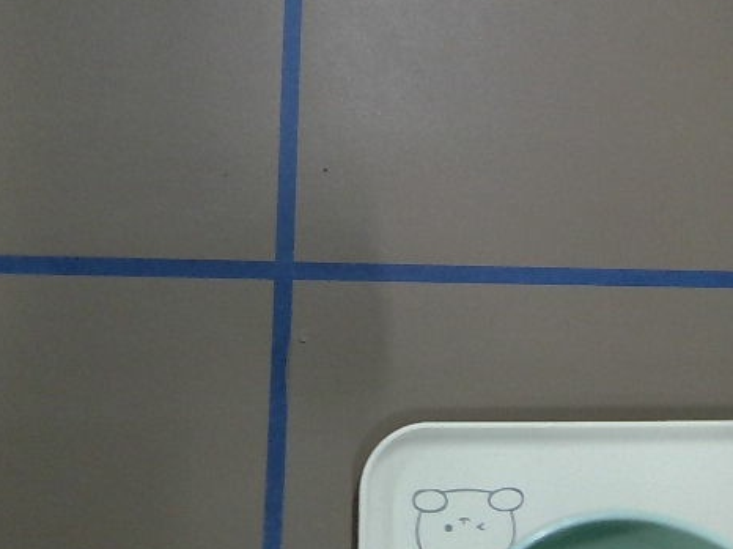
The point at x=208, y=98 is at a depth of forty centimetres.
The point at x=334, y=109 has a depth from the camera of forty-one centimetres.
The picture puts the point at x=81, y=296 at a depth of thirty-eight centimetres.
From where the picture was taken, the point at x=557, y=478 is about thirty-nine centimetres away.
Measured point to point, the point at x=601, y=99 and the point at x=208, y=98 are twenty-three centimetres apart.
